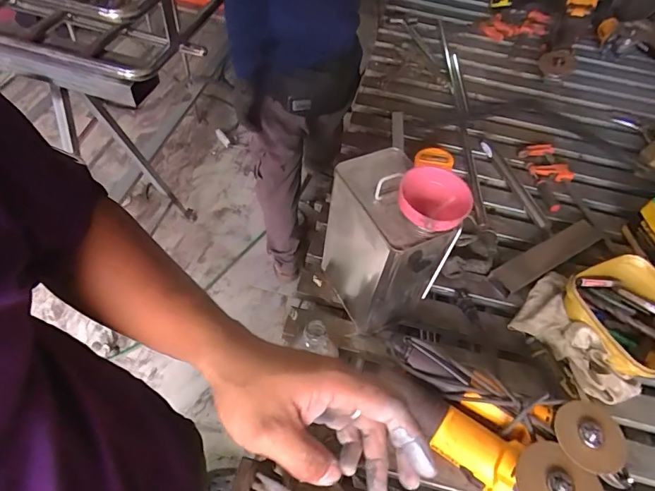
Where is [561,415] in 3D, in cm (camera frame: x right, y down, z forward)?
(29.1, 21.2, 53.4)

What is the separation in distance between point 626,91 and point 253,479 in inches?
49.32

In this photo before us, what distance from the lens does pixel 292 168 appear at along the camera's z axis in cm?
140.9

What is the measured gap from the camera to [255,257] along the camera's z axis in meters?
1.790

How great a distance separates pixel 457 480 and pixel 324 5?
1106mm

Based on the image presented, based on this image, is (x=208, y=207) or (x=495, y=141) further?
(x=208, y=207)

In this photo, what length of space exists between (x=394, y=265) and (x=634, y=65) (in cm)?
114.0

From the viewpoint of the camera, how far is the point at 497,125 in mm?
1003

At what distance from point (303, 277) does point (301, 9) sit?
31.01 inches

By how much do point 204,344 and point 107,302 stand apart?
0.356 ft

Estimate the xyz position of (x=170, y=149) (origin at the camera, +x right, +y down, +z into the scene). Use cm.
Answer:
(-76.0, -46.6, 207.9)

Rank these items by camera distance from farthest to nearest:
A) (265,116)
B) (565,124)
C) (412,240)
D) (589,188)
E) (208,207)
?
(208,207), (265,116), (565,124), (589,188), (412,240)

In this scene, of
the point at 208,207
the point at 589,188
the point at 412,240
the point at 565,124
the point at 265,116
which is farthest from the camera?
the point at 208,207

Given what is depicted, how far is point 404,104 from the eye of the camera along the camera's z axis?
1.033m

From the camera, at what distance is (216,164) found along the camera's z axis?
2.035 meters

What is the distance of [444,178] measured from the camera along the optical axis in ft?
1.679

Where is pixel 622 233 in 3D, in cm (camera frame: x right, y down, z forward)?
(57.0, -2.4, 83.0)

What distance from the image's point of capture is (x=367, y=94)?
1.063 meters

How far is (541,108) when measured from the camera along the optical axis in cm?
105.6

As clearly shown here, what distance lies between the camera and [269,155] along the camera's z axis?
1.393 meters

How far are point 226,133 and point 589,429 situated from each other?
6.600ft

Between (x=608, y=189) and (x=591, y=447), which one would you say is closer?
(x=591, y=447)
